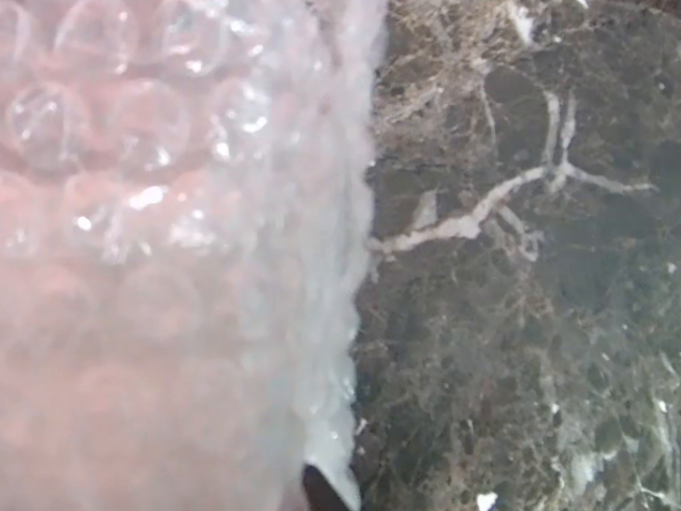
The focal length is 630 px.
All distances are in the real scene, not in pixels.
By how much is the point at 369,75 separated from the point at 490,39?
0.06 meters

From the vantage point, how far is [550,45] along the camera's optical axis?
0.25m

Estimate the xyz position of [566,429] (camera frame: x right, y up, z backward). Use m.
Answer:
(0.065, -0.049, -0.251)

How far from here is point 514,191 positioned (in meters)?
0.24

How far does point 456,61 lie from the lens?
0.22m

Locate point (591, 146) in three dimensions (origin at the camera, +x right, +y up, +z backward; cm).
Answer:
(8.0, 3.8, -25.9)

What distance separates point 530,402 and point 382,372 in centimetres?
5.8

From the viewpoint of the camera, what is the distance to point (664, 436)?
0.28 meters

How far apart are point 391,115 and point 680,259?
132mm

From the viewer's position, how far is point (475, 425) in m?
0.23

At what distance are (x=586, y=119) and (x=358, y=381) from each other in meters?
0.12

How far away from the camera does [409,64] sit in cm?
21.0

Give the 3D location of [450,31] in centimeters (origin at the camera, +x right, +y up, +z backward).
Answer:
(3.3, 6.8, -22.0)

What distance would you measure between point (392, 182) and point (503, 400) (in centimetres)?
7.4

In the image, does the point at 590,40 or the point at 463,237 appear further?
the point at 590,40

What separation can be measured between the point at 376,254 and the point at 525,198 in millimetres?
62

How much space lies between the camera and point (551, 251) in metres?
0.25

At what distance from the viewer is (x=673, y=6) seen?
0.29 meters

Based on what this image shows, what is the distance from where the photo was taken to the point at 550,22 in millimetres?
247
